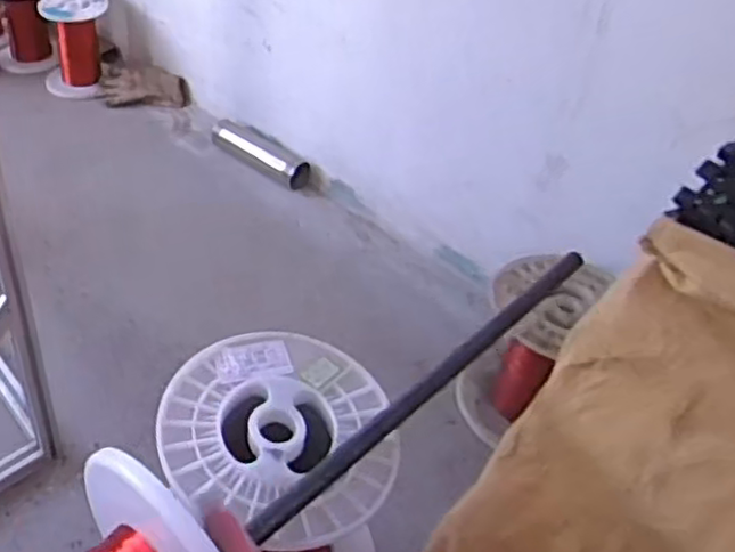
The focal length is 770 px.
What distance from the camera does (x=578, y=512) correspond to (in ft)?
2.35

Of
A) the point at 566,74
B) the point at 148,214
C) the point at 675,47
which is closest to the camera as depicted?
the point at 675,47

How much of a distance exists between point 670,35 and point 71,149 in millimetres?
1214

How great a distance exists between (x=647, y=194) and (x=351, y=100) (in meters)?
0.55

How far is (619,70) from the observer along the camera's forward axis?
3.539 feet

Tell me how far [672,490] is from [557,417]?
95 mm

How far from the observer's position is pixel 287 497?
0.61 m

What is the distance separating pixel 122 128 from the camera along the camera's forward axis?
5.545ft

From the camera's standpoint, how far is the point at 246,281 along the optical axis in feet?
4.29

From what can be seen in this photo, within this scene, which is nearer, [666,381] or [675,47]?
[666,381]

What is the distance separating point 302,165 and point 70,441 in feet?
2.39

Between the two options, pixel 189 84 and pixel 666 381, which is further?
pixel 189 84

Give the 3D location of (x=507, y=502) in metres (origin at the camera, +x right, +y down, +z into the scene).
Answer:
(0.111, 0.191, 0.745)

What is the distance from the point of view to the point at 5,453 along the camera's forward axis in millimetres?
1090

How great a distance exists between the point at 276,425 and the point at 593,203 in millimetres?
656

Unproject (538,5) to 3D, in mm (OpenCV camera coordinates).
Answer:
(228, -379, 1097)

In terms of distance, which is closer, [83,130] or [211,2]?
[211,2]

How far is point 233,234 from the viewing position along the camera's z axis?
1342 millimetres

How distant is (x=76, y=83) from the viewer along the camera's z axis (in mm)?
1741

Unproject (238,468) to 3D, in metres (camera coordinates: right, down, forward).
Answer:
(-0.108, 0.152, 0.633)

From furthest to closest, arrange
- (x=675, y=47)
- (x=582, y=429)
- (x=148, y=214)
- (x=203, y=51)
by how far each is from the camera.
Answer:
(x=203, y=51)
(x=148, y=214)
(x=675, y=47)
(x=582, y=429)

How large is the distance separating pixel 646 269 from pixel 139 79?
4.494 feet

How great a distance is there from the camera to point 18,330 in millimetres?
900
